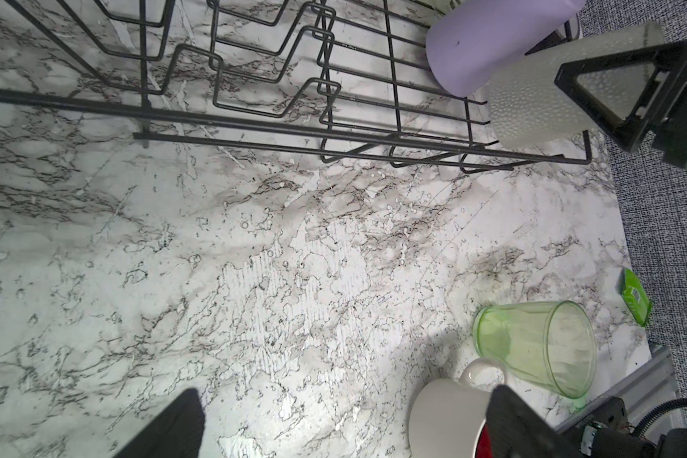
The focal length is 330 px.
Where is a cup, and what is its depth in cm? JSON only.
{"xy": [538, 337], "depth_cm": 29.7}
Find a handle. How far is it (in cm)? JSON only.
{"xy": [479, 363], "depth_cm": 32.8}
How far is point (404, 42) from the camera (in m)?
0.367
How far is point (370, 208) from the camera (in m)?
0.328
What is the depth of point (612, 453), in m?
0.386
